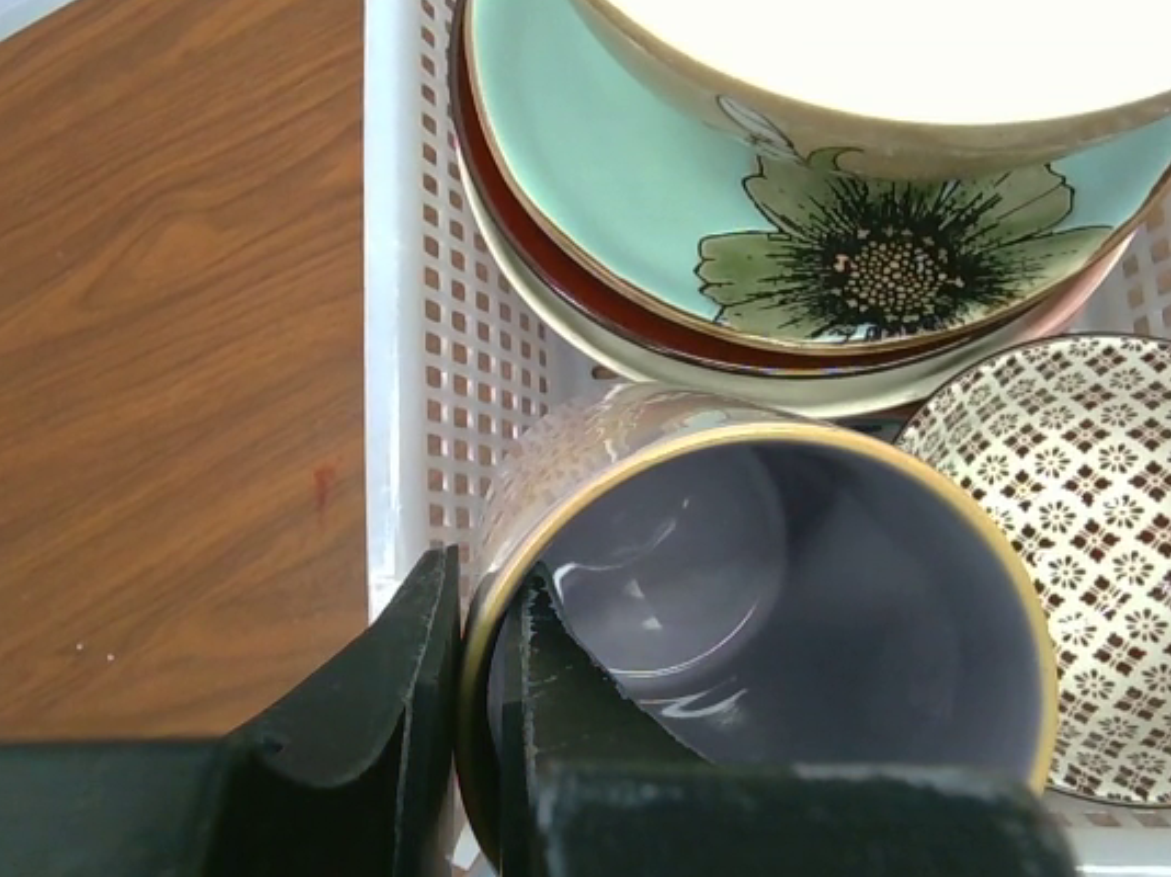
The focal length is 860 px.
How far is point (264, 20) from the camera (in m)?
0.406
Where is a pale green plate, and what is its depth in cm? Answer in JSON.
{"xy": [772, 251], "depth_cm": 23.6}
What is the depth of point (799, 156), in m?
0.179
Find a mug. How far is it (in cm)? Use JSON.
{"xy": [797, 597], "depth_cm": 17.6}
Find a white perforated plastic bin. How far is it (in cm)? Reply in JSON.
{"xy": [465, 367], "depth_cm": 27.2}
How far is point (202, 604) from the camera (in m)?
0.365
